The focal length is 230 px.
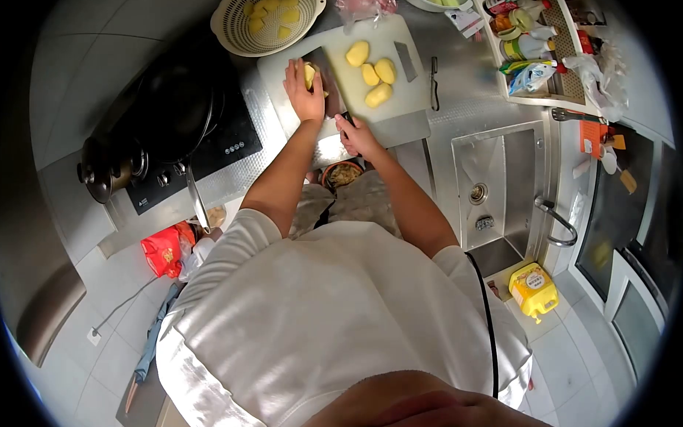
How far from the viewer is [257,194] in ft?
1.256

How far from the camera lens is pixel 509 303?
33.46 inches

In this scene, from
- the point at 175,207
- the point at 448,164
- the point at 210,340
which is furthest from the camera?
the point at 175,207

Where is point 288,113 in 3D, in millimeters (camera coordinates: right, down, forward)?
(-144, -275, 568)

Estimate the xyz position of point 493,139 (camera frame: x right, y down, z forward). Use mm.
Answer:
(646, -309, 765)

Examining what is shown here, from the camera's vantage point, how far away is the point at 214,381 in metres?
0.145

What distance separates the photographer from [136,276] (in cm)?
93.2

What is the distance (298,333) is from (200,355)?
0.108 meters

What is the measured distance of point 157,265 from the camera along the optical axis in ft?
3.650

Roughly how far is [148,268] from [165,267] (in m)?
0.156

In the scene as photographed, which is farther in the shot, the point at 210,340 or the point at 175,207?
the point at 175,207

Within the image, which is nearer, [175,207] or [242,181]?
[242,181]

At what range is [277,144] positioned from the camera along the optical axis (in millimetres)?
604

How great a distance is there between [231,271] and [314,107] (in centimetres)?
41.0

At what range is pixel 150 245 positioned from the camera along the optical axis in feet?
3.569

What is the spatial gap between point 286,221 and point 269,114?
13.80 inches

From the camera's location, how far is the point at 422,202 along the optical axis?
434 millimetres

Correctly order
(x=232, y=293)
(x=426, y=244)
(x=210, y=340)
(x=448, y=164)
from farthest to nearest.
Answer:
(x=448, y=164)
(x=426, y=244)
(x=232, y=293)
(x=210, y=340)

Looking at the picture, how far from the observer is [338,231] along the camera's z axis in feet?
1.467

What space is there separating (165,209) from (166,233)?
65.6cm

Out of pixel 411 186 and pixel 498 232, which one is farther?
pixel 498 232

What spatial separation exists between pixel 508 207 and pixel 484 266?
36.3 centimetres

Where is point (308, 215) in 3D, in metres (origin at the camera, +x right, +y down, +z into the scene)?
(-0.093, 0.006, 0.638)
